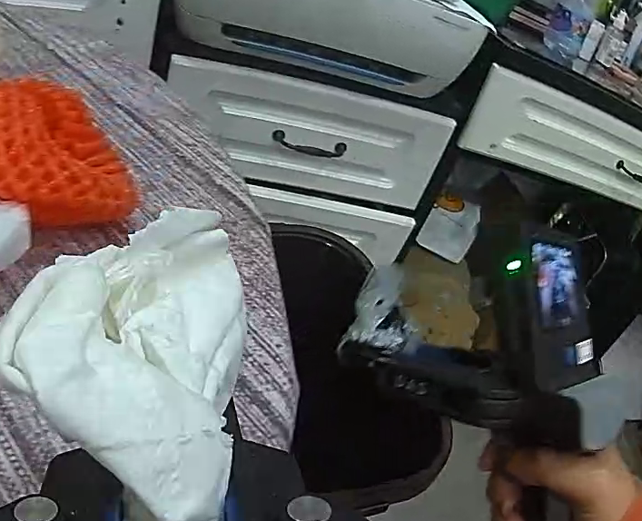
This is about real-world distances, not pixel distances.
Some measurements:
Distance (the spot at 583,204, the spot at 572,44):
584 millimetres
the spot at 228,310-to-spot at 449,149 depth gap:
718 millimetres
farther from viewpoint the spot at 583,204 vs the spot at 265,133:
The spot at 583,204
